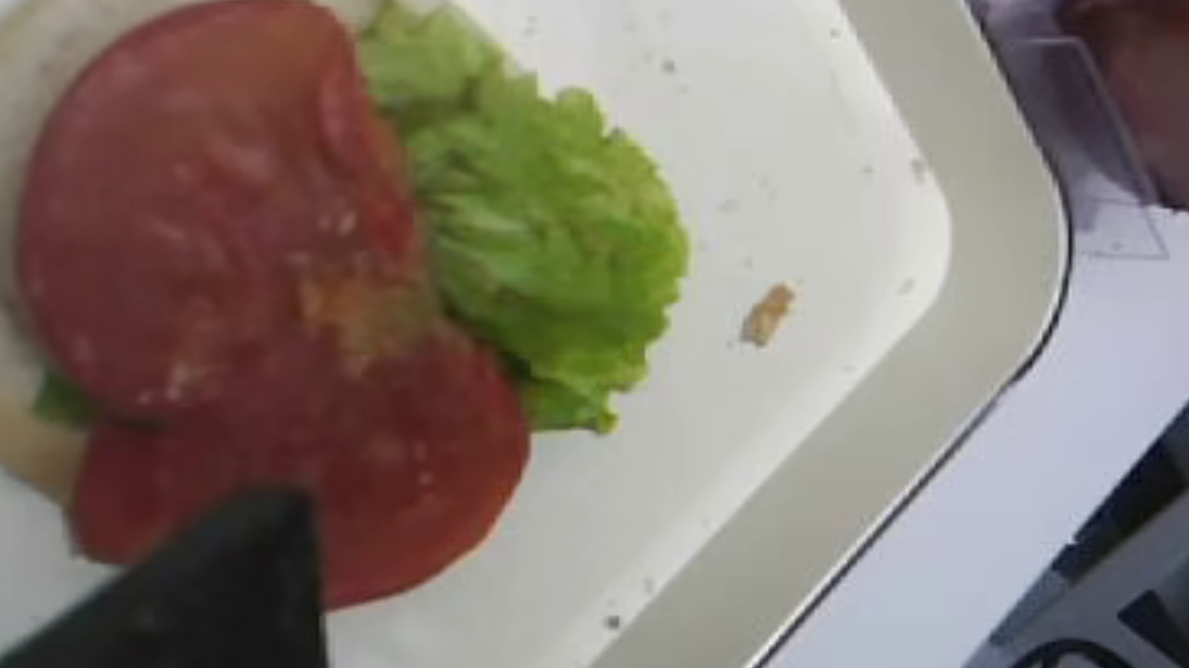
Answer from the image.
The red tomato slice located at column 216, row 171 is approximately 4.7 centimetres in width.
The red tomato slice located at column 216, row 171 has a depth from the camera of 20.2 centimetres.
